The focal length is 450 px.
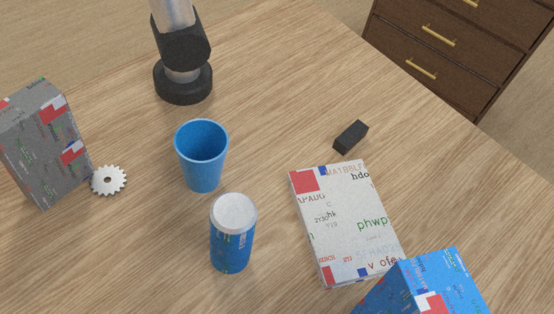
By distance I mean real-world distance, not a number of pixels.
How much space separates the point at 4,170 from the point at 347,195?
488 mm

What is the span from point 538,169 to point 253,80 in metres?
1.442

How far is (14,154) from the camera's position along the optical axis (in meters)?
0.507

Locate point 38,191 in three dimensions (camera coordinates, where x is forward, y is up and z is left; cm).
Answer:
(57.8, -4.5, 30.4)

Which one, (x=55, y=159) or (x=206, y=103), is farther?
(x=206, y=103)

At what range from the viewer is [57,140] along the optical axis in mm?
551

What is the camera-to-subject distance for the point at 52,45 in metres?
1.817

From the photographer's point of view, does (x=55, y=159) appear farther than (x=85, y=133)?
No

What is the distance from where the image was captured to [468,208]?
0.696 m

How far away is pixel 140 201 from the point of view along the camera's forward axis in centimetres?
63.7

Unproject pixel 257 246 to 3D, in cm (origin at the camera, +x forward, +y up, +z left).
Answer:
(62.0, -12.2, 2.7)

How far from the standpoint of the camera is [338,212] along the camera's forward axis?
25.20 inches

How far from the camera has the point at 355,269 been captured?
59.6cm

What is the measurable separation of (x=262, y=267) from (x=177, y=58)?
0.322m

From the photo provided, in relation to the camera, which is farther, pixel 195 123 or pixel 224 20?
pixel 224 20

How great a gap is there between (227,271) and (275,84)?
0.352 m

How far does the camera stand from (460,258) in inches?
16.09
